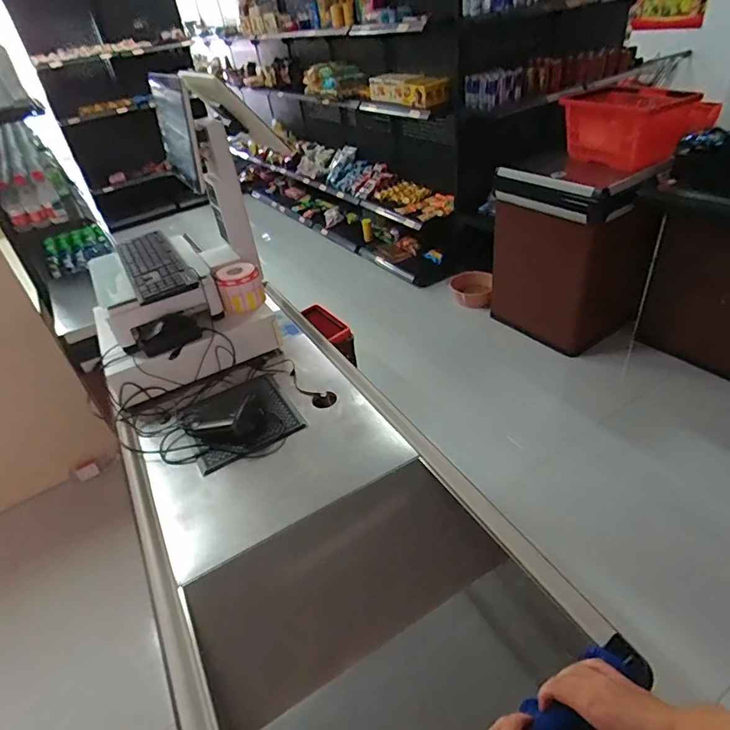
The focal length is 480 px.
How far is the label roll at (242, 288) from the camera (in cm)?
128.2
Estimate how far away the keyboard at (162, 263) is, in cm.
122.2
